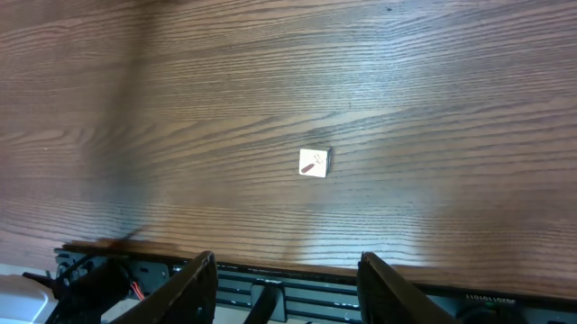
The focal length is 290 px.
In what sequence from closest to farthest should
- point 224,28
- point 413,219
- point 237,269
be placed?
1. point 413,219
2. point 224,28
3. point 237,269

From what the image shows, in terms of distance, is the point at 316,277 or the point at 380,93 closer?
the point at 380,93

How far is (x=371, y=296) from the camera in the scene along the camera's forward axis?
8.0cm

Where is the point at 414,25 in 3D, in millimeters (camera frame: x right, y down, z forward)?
(130, -137, 294)

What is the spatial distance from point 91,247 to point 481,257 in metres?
0.581

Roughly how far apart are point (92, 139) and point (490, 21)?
1.772 ft

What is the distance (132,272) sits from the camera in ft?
1.484

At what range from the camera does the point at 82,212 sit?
0.497 m

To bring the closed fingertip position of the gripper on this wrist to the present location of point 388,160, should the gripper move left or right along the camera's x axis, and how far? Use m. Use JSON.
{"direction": "right", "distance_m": 0.115}

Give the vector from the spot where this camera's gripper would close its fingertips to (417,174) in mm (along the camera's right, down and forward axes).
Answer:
(145, -20, 226)

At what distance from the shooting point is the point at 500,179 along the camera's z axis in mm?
297

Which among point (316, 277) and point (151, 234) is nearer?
point (316, 277)

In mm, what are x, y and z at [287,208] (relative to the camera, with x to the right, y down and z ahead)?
(2, 61, 378)

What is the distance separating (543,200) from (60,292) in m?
0.540

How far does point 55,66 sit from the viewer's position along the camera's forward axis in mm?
451

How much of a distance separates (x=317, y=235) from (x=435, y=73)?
22.9 centimetres

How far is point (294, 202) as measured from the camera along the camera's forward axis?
0.373m

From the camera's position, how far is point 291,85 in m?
0.345

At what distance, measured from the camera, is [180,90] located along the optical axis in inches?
15.41

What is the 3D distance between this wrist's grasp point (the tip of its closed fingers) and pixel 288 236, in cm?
29.7

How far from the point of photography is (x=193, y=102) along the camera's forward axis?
0.389 meters

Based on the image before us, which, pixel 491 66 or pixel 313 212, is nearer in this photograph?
pixel 491 66

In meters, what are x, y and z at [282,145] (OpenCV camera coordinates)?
(-0.004, -0.019, 0.363)

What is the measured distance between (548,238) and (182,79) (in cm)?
45.5

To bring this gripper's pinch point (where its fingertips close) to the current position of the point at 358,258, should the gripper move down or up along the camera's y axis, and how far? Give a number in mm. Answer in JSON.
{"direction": "down", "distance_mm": 86}

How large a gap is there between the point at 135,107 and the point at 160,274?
25.0 centimetres

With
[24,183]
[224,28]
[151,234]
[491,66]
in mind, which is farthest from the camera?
[24,183]
